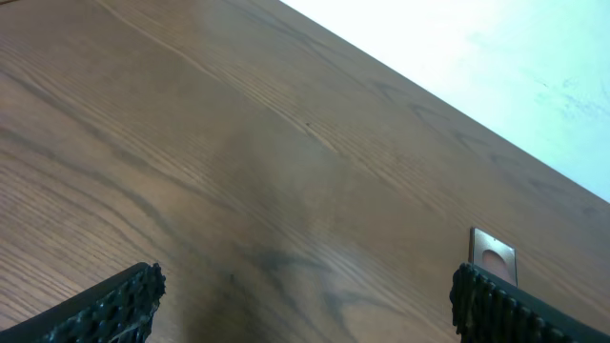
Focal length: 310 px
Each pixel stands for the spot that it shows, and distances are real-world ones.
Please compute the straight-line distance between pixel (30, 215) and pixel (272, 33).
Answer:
About 19.5 inches apart.
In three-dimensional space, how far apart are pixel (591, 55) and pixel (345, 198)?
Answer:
It's about 21.0 inches.
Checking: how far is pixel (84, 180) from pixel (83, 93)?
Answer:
Looks like 5.2 inches.
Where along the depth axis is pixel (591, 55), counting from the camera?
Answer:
Roughly 21.8 inches from the viewpoint.
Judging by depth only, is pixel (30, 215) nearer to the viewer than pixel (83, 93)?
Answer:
yep
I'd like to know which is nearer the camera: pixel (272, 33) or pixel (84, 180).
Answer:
Pixel (84, 180) is closer to the camera.
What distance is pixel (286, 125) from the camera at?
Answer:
The depth is 19.0 inches.
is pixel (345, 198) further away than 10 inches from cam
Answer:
yep
